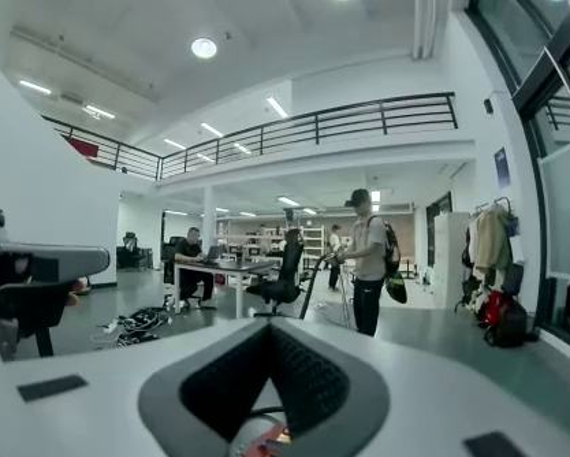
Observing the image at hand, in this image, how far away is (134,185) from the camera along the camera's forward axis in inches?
202.42

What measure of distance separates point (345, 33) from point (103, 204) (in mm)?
6171

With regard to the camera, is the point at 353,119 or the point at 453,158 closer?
the point at 453,158

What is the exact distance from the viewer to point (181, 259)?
8.776ft

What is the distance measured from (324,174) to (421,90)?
260.6 cm

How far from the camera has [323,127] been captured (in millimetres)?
3960

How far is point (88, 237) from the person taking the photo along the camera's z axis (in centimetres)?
291.9

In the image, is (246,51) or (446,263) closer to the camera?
(446,263)

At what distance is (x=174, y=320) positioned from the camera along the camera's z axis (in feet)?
7.75

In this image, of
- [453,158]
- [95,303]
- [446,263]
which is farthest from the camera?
[446,263]

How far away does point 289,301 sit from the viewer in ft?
7.72

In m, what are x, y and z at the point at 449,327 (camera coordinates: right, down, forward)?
(2.150, 1.306, 2.206)

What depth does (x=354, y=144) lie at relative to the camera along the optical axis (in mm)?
3401

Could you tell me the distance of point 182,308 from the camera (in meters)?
2.84

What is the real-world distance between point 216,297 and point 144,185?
14.498 feet

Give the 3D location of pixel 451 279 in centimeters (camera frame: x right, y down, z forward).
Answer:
(293.7, 92.5, 309.8)

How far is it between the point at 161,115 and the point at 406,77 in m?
7.52

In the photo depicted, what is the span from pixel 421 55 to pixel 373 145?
2562mm

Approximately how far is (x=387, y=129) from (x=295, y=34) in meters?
2.91

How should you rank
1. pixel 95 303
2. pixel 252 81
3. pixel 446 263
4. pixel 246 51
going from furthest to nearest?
1. pixel 252 81
2. pixel 246 51
3. pixel 446 263
4. pixel 95 303

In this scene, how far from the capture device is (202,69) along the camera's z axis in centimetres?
449.5

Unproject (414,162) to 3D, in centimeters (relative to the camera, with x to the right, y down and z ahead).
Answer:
(224.9, -110.9, 316.6)

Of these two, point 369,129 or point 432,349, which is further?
point 369,129
